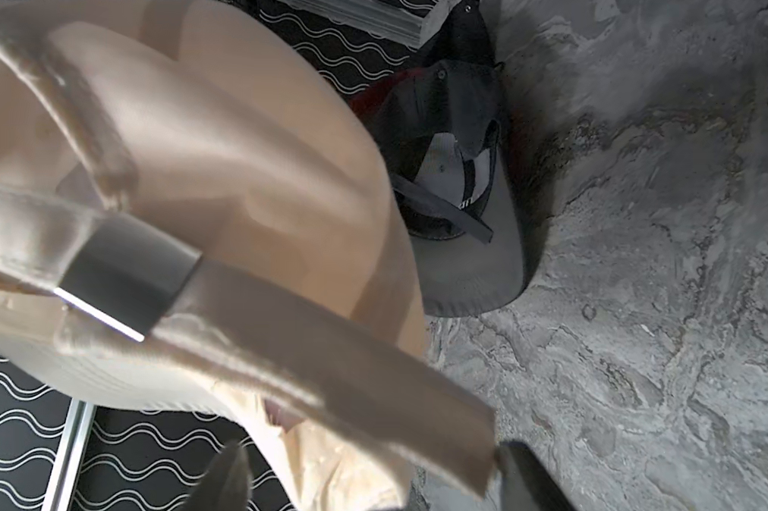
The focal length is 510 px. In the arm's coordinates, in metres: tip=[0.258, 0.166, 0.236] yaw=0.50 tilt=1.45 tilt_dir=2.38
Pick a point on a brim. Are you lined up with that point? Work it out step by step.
Brim: at (473, 276)
Where the gripper would land if lowered vertically: (418, 478)
Error right in the image ≈ -0.250 m, ignoring height (the point only appears right of the landing spot because of the viewpoint)
Error up in the image ≈ 0.252 m
Image right, in the arm's axes = (cos(yaw), sin(yaw)) = (cos(0.50), sin(0.50)) = (0.878, 0.479)
Image up, in the arm's axes = (-sin(yaw), cos(yaw)) = (-0.479, 0.878)
Move = error right × image right + error up × image up = -0.250 × (0.878, 0.479) + 0.252 × (-0.479, 0.878) = (-0.340, 0.102) m
Target = tip + move = (0.258, 0.166) + (-0.340, 0.102) = (-0.082, 0.268) m
Distance to move = √((-0.340)² + 0.102²) = 0.355 m
Lined up (within 0.02 m)? 0.355 ≥ 0.02, so no
